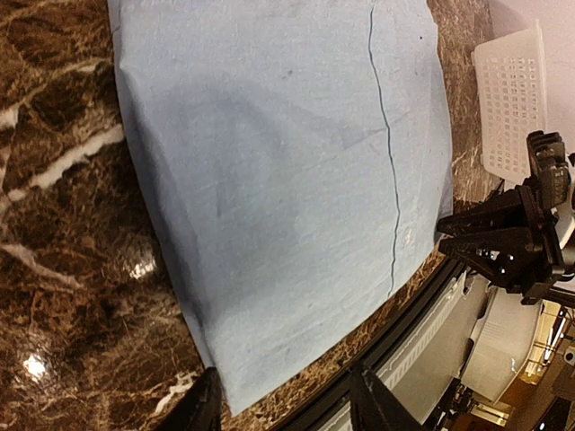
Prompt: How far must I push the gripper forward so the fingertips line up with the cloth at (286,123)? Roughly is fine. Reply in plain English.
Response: The along-axis distance from the fingertips to the cloth at (286,123) works out to 8 centimetres.

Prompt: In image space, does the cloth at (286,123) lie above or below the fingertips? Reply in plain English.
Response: In the picture, the cloth at (286,123) is above the fingertips.

